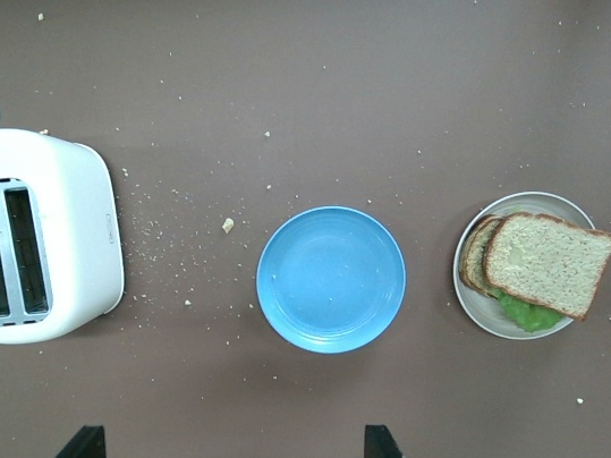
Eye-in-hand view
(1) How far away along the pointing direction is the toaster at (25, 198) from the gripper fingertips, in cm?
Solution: Around 29.8cm forward.
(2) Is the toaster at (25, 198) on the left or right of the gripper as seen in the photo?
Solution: I'm going with left.
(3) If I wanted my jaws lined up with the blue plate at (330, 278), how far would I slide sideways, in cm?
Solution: That's 9.9cm to the right.
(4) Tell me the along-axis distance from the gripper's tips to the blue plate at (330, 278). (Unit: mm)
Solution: Around 436mm forward.
